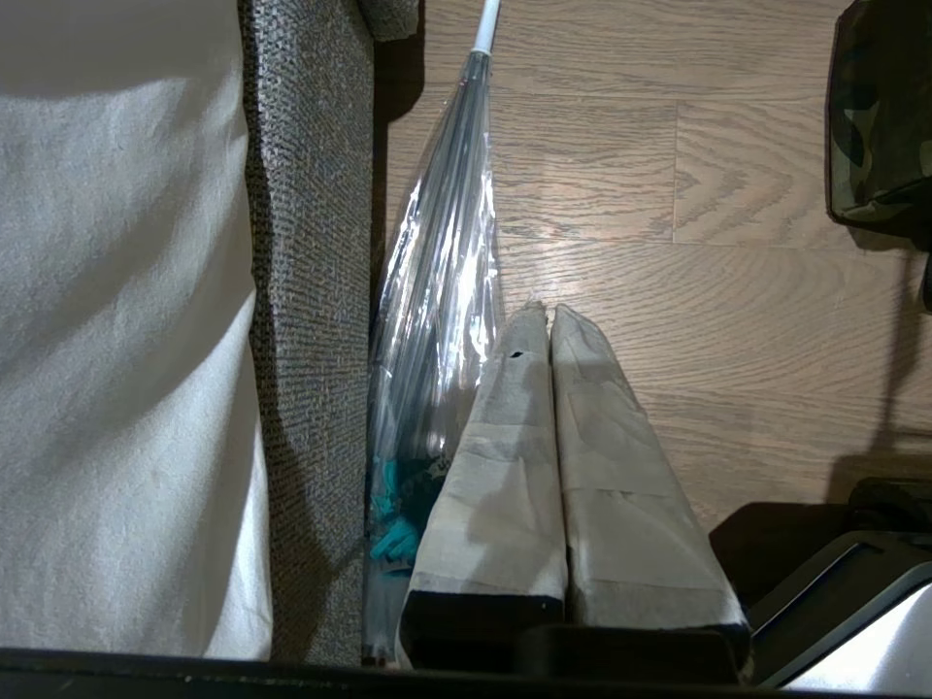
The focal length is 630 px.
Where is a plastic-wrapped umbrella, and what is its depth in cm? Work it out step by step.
Pixel: (432, 341)
Edges: (363, 652), (488, 89)
Size in pixels = √((488 − 363)² + (652 − 89)²) = 577 px
Real size ≈ 47.8 cm
Distance from the camera = focal length × real size / size in pixels = 630 × 47.8 / 577 = 52.2 cm
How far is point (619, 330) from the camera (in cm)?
58.1
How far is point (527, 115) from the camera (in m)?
0.579
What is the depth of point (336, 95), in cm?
35.6
